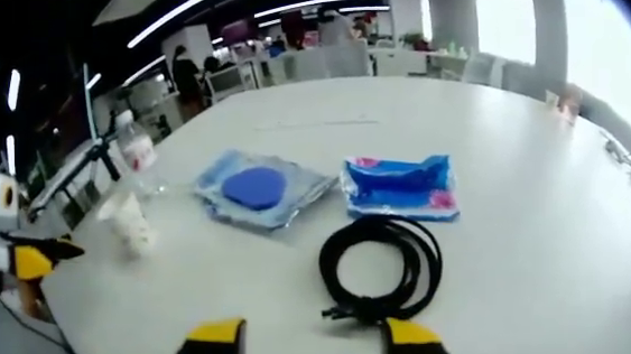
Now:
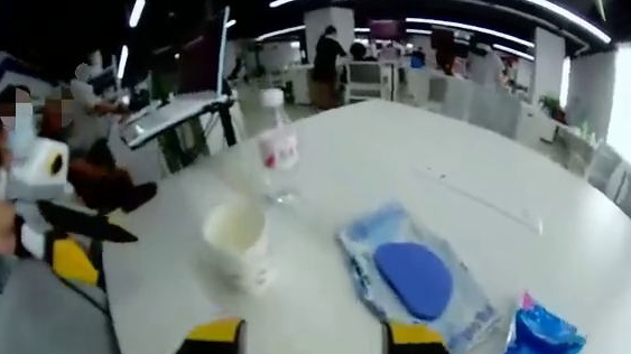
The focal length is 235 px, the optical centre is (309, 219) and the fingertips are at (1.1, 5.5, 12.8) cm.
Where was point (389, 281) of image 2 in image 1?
[233, 199]
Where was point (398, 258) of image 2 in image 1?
[238, 182]
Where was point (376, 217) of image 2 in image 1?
[217, 166]
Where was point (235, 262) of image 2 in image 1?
[120, 227]
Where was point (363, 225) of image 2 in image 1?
[209, 175]
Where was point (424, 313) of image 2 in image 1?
[261, 203]
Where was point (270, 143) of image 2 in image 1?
[132, 153]
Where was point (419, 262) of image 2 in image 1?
[255, 177]
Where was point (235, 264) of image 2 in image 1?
[121, 229]
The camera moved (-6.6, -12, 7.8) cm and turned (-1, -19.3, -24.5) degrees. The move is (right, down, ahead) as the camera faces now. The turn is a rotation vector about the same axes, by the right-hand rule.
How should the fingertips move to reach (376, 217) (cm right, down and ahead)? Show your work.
Same point in image 1: (217, 166)
Lens distortion: too large to triangulate
Depth ≈ 29.9 cm
Right of the camera = (x − centre x) × depth / focal length = (376 − 309) × 29.9 / 235 = 8.5 cm
Down from the camera = (y − centre y) × depth / focal length = (217 − 219) × 29.9 / 235 = -0.3 cm
Offset = (right, down, depth) − fingertips = (8.5, -0.3, 29.9) − (1.1, 5.5, 12.8) = (7.4, -5.8, 17.1) cm
Between the fingers? no
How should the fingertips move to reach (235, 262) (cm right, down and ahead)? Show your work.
Same point in image 1: (120, 227)
Lens distortion: too large to triangulate
Depth ≈ 20.9 cm
Right of the camera ≈ -6.9 cm
Down from the camera ≈ 4.0 cm
Offset = (right, down, depth) − fingertips = (-6.9, 4.0, 20.9) − (1.1, 5.5, 12.8) = (-8.0, -1.5, 8.1) cm
Between the fingers? no
